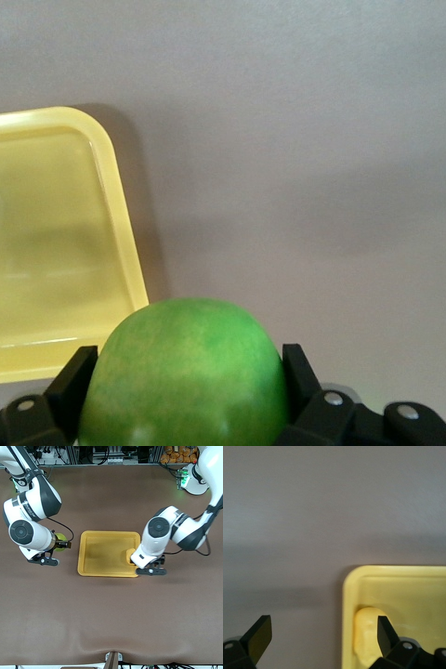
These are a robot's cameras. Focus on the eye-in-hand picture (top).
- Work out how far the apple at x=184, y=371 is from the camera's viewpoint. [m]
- About 0.112 meters from the camera.
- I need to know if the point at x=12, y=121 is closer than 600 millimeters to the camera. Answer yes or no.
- Yes.
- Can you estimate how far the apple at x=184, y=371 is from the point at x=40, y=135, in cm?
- Just about 25.4 centimeters.
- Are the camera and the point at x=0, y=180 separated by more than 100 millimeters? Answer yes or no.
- Yes.
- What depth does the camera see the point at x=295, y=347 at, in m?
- The camera is 0.147 meters from the point at x=295, y=347.
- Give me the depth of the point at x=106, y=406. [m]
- That's 0.112 meters.
